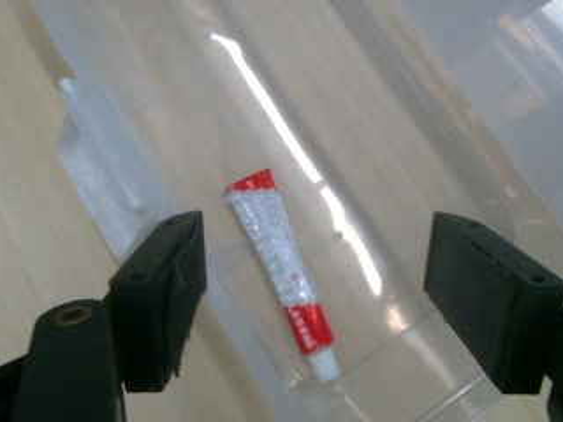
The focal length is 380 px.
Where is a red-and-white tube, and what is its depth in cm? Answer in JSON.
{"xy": [280, 264], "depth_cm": 22.2}
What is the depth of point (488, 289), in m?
0.078
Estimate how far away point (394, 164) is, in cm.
25.5
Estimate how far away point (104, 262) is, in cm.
23.5
